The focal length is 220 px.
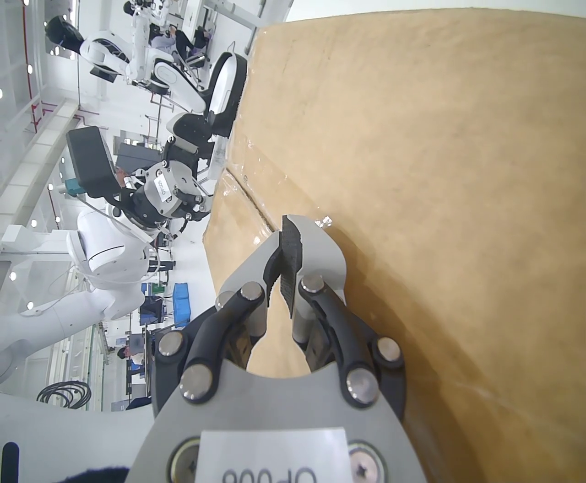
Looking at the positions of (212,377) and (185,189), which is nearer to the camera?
(212,377)

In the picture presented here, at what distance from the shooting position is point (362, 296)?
106mm

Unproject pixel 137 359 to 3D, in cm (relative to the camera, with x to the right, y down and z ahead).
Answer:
(-225.3, 192.5, 319.9)

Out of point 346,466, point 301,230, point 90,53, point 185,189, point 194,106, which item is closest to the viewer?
point 346,466

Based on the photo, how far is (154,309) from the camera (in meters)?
4.01

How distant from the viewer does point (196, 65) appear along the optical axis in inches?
125.56

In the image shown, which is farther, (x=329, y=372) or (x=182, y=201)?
(x=182, y=201)

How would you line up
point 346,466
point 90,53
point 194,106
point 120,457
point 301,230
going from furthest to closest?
point 194,106, point 90,53, point 120,457, point 301,230, point 346,466

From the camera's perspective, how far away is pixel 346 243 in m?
0.12

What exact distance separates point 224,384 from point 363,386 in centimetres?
3.6

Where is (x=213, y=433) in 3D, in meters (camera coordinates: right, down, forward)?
(-0.016, 0.045, 0.046)

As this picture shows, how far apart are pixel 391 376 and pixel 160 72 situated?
7.278ft

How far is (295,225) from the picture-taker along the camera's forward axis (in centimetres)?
11.0

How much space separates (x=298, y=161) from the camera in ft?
0.49

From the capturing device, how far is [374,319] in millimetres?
100

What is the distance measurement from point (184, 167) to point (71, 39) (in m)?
2.01

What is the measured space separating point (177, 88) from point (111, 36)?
51.2 centimetres

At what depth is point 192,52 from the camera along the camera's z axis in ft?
10.15

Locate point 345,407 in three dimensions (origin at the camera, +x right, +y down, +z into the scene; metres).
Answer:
(0.015, 0.044, 0.052)

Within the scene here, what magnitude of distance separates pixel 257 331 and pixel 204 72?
4.17 m

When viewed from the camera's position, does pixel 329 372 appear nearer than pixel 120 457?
Yes

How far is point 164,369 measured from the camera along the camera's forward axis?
0.06 metres

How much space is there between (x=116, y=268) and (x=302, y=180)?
348 millimetres
